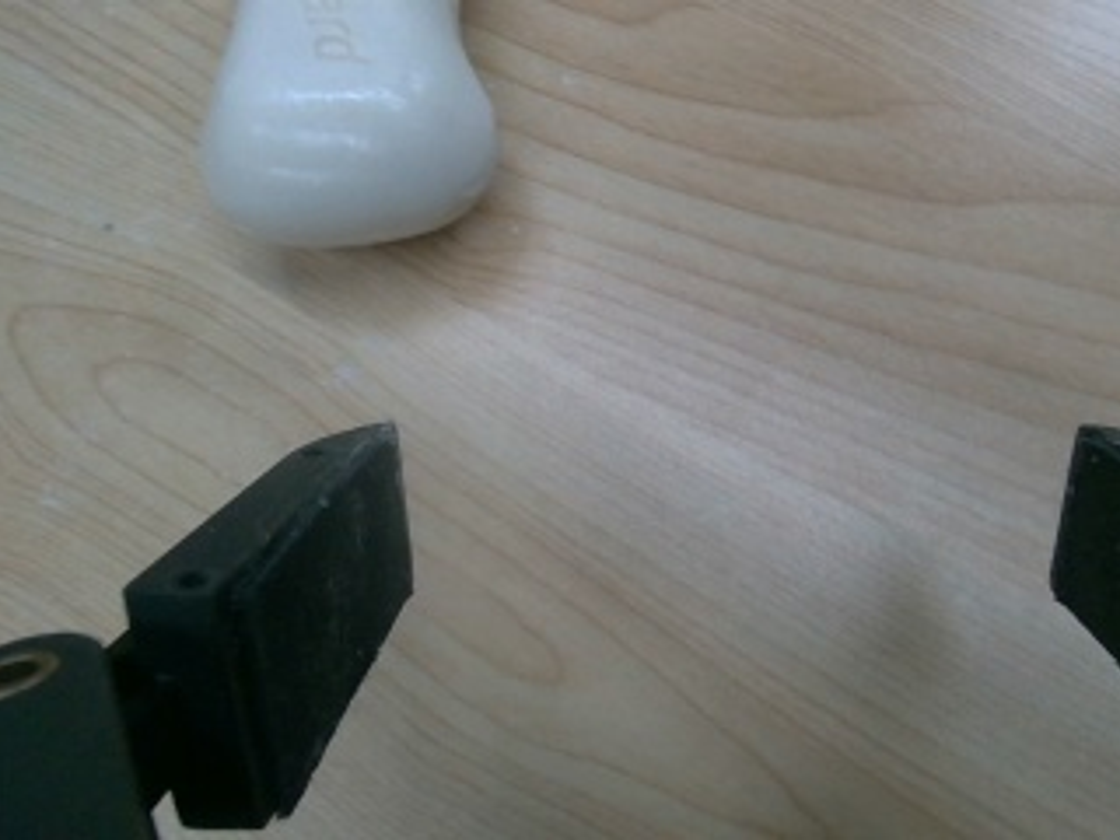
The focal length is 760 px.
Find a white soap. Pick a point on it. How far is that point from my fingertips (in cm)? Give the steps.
Where the fingertips would meet: at (730, 463), depth ≈ 11.2 cm
White soap: at (348, 131), depth ≈ 12.3 cm
Ahead = object depth − fingertip depth = 12.3 − 11.2 = 1.1 cm
Right of the fingertips ≈ -6.1 cm
Down from the fingertips ≈ -5.3 cm
Straight-line distance = √(ahead² + right² + down²) = √(1.1² + (-6.1)² + (-5.3)²) = 8.2 cm
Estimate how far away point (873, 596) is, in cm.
12.4
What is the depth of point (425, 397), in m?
0.138
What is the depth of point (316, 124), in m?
0.122
